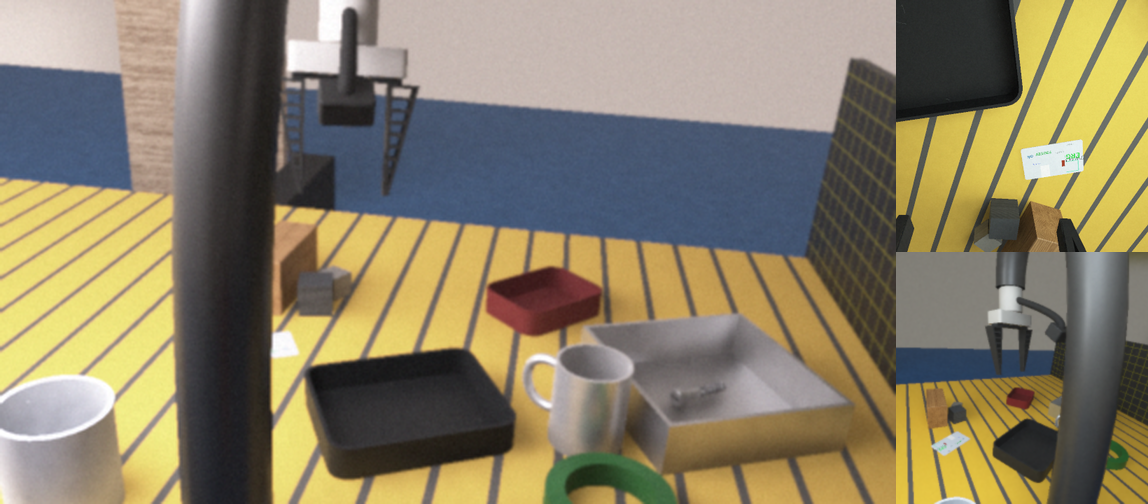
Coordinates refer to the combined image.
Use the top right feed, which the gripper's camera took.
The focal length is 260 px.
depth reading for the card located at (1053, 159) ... 15.0 inches
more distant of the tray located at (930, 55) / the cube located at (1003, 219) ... the cube
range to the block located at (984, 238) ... 15.5 inches
